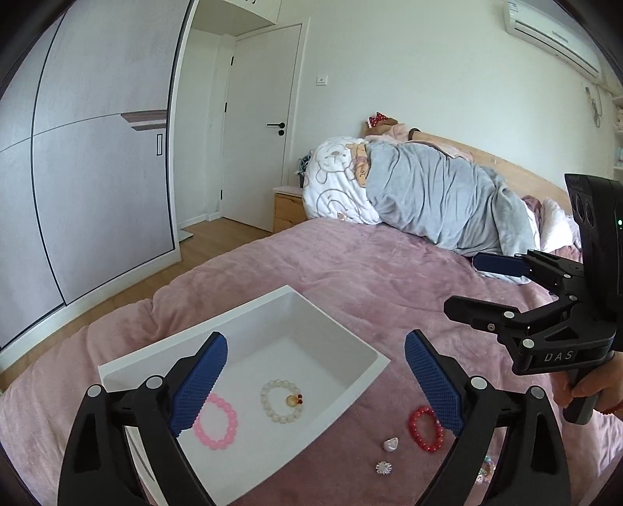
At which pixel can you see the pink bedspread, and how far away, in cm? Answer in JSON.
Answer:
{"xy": [351, 273], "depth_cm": 65.5}

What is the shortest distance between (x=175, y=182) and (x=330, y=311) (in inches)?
84.16

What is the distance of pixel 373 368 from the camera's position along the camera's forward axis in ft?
0.867

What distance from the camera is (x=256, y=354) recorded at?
35.9cm

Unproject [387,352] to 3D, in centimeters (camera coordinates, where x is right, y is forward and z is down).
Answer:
(13.9, 41.9, 16.2)

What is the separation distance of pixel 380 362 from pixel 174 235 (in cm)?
174.5

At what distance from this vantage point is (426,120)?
1251 mm

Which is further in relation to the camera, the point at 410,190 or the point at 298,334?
the point at 410,190

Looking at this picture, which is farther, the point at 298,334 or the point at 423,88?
the point at 423,88

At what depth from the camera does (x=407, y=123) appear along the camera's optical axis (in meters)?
1.327

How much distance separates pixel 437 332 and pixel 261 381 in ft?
1.308

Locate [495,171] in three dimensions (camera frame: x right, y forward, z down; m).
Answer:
(1.016, 0.974, -0.541)

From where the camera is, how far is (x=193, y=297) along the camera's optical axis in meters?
0.417

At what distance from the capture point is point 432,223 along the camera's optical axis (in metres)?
0.940

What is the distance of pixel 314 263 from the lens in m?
0.653

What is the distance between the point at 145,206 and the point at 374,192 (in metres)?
1.384

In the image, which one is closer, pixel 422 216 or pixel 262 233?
pixel 422 216

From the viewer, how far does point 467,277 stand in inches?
29.28
